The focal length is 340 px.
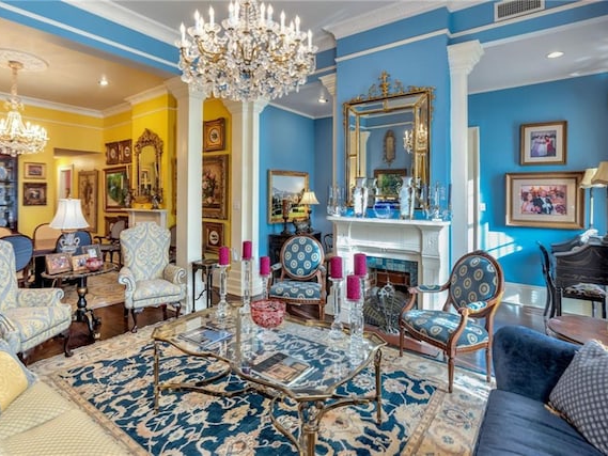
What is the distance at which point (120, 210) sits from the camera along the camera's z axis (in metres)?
6.99

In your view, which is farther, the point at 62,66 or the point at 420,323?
the point at 62,66

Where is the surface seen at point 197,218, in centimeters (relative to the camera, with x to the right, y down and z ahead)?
(-141, -13, 453)

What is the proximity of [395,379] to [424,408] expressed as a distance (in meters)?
0.37

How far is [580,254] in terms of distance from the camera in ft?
10.4

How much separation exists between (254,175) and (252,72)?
2664 mm

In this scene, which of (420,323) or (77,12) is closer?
(420,323)

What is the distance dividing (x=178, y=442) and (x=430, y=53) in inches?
152

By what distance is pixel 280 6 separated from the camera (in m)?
3.46

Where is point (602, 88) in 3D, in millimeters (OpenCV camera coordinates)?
(3714, -1743, 4030)

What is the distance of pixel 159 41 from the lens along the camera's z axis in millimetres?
4016

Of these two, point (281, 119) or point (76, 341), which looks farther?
point (281, 119)

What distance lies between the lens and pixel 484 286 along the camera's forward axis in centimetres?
262

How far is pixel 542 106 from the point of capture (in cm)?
438

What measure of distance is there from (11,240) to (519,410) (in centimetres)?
510

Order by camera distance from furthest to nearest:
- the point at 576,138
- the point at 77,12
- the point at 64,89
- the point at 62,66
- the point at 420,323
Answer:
the point at 64,89 > the point at 62,66 > the point at 576,138 > the point at 77,12 > the point at 420,323

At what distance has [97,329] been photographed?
11.6 ft

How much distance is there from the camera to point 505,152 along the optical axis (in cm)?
464

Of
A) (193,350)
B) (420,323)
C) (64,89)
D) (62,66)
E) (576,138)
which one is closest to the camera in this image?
(193,350)

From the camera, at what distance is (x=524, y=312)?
4131mm

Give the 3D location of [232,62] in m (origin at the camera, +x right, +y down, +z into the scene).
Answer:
(-0.50, -1.17, 2.40)

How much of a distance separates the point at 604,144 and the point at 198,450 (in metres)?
5.33

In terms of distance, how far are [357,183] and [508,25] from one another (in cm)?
209
